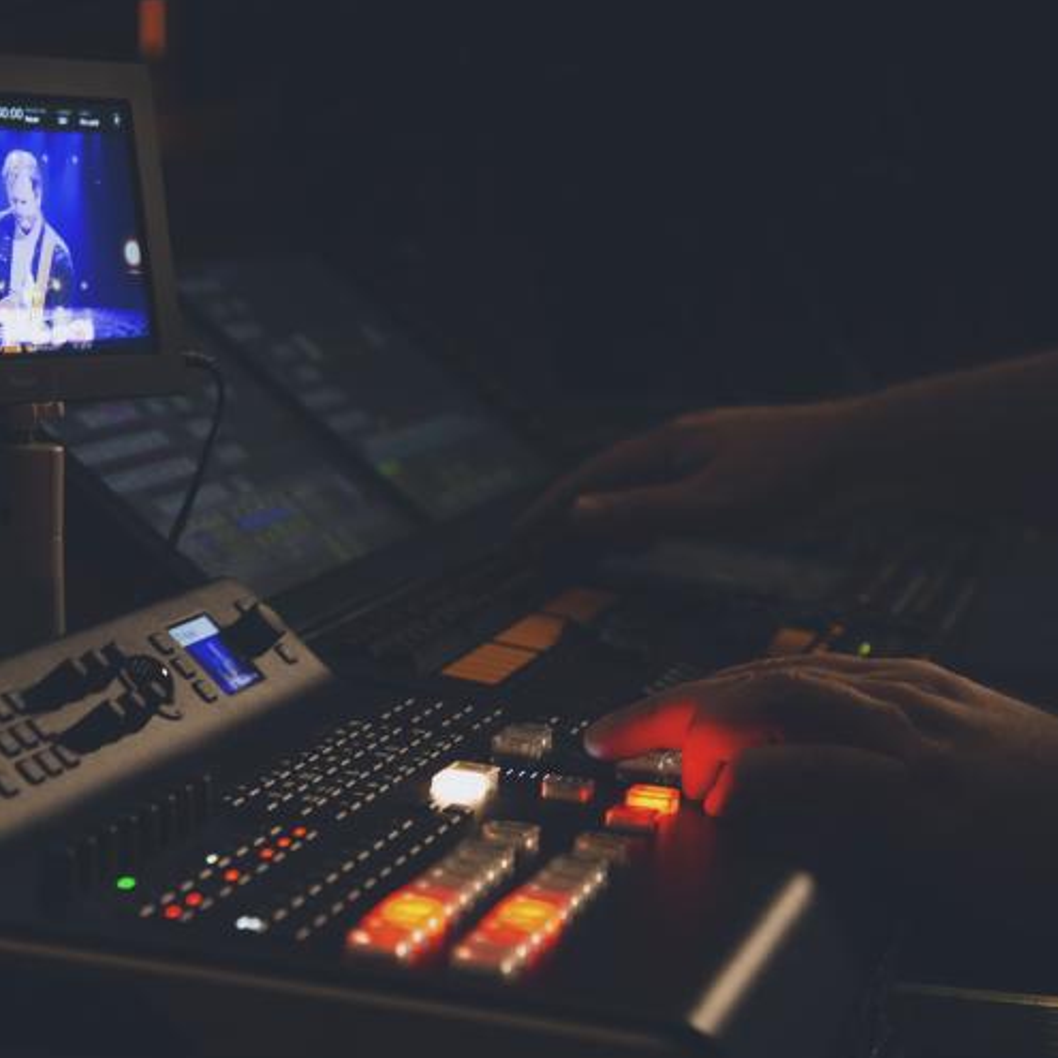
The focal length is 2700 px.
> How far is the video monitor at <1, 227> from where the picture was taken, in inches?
Roughly 68.5 inches.
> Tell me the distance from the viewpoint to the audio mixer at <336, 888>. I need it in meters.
Somewhere near 1.425 meters.
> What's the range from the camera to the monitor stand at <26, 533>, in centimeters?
Approximately 174.9 centimeters.
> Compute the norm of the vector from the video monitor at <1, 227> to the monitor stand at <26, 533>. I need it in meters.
Close to 0.197 meters.
